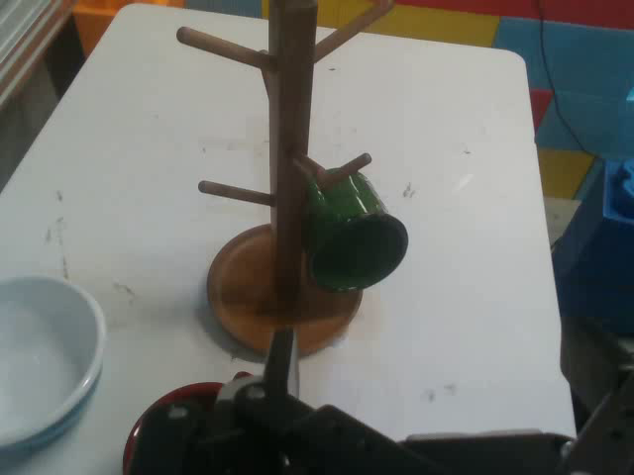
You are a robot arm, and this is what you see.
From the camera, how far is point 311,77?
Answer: 15.3 inches
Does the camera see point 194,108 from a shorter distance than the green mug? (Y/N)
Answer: N
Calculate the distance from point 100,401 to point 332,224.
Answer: 9.8 inches
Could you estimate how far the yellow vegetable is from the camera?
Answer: Yellow vegetable not found
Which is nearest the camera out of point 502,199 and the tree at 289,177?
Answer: The tree at 289,177
